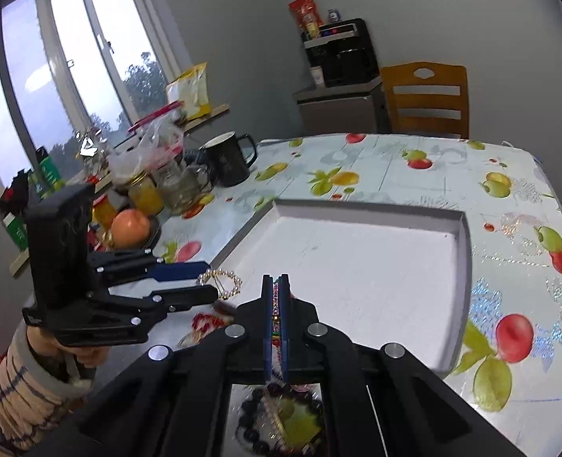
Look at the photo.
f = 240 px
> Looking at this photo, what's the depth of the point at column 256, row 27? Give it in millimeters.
The distance between the lens and the point at column 256, row 27 is 1171mm.
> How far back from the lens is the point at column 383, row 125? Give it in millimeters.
The estimated depth of the point at column 383, row 125 from the camera is 1079mm.
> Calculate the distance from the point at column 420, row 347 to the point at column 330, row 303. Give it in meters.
The 3D distance between the point at column 420, row 347 and the point at column 330, row 303 comes to 0.108m.
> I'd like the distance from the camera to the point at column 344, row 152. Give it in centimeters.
The z-distance from the camera to the point at column 344, row 152 is 53.4cm.
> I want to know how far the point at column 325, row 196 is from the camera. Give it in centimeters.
In camera coordinates, the point at column 325, row 196 has a depth of 41.8cm.
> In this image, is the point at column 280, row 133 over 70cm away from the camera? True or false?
true
